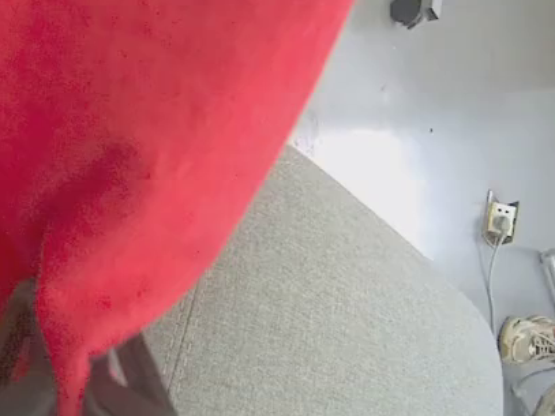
Along the camera's viewing axis, pixel (x=516, y=248) is 2.0m out.
The Euclidean distance from pixel (x=284, y=393) to pixel (x=516, y=248) measures 1.8m.
Pixel (x=446, y=67) sits 1.6m from the camera.
In camera coordinates, pixel (x=434, y=33) has a depth of 1.5m.
Pixel (x=357, y=152) is at a depth of 1.3m.
From the lens, pixel (x=514, y=258) is about 2.0m away.
